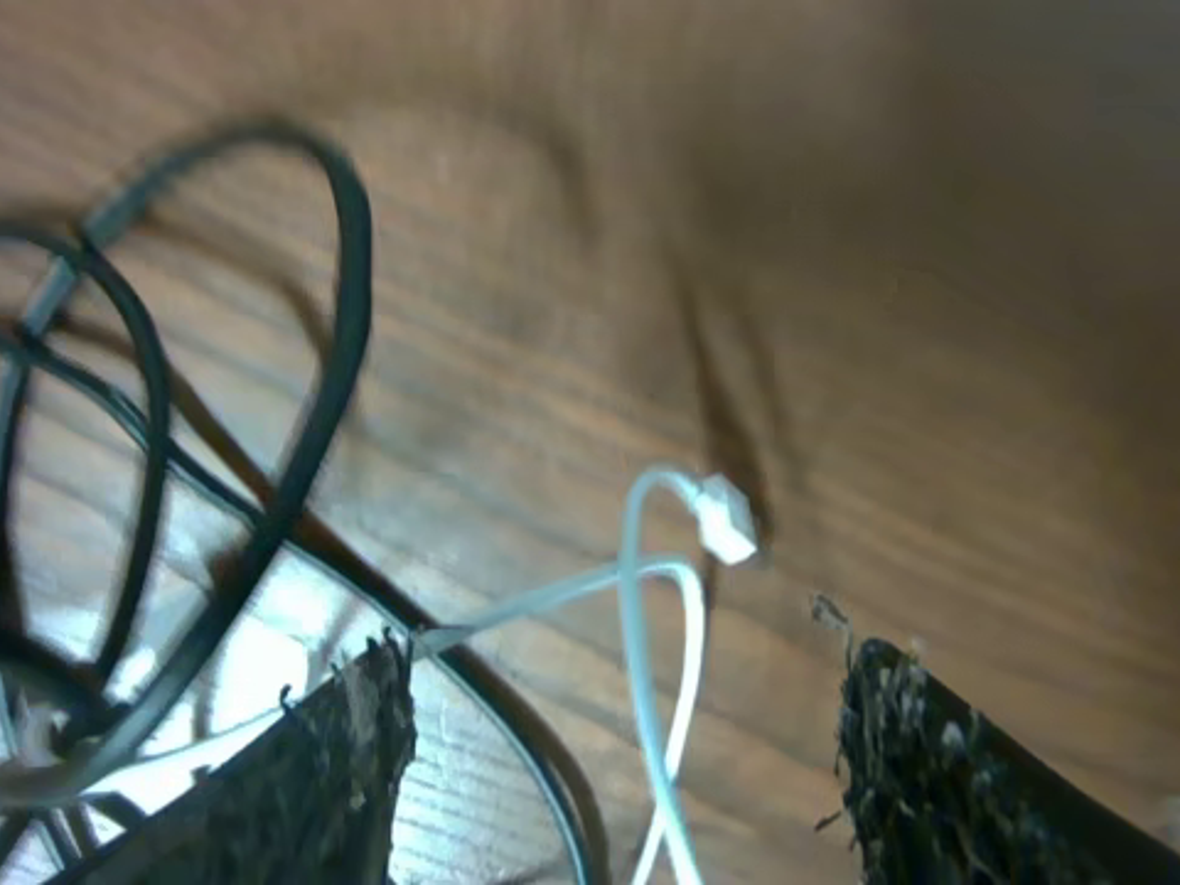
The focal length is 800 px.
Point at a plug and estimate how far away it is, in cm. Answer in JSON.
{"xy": [723, 512], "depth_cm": 18.8}
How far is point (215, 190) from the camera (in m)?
0.168
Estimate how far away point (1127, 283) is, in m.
0.190
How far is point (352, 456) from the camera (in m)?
0.178
